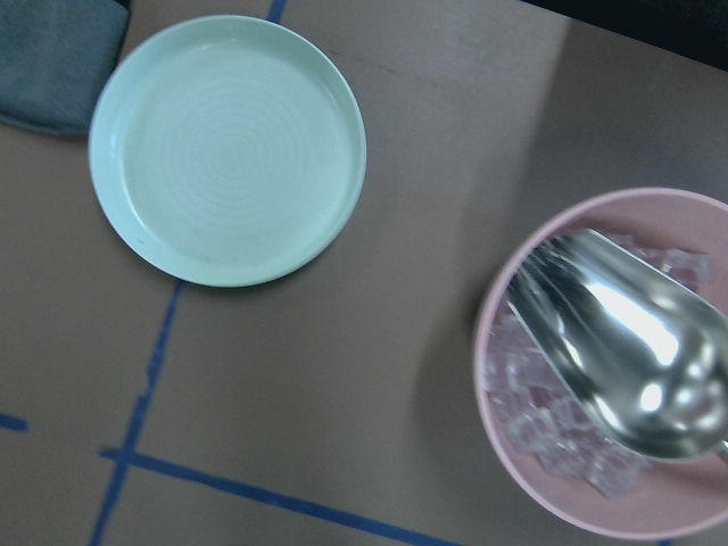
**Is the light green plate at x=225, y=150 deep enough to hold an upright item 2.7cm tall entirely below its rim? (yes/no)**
no

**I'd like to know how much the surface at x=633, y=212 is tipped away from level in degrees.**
around 70°

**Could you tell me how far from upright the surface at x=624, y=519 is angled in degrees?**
around 11°

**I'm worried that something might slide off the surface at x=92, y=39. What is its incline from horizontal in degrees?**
around 7°

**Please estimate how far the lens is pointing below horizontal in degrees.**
around 87°

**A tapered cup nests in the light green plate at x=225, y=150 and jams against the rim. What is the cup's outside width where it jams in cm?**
around 17.9cm

